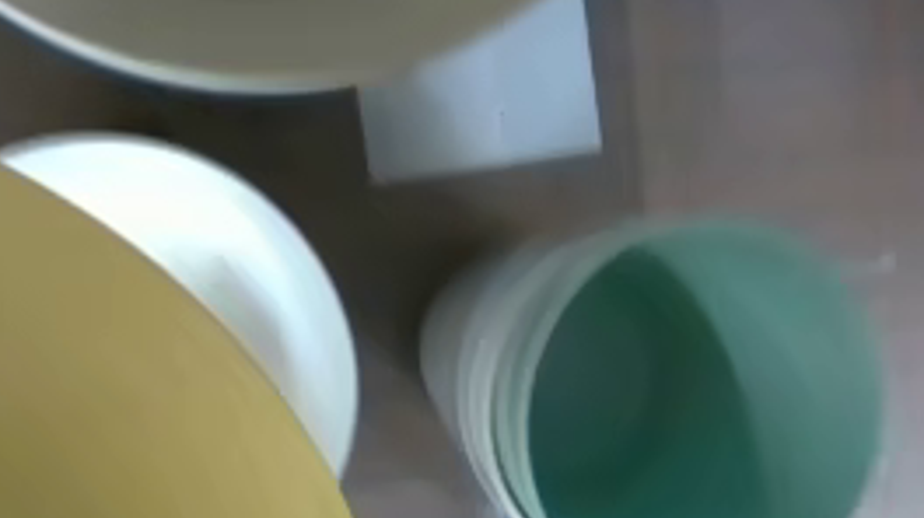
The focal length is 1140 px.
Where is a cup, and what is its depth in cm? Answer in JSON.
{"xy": [652, 365], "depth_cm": 31.8}
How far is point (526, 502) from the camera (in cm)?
23.1
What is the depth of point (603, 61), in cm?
34.6
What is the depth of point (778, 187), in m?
0.364
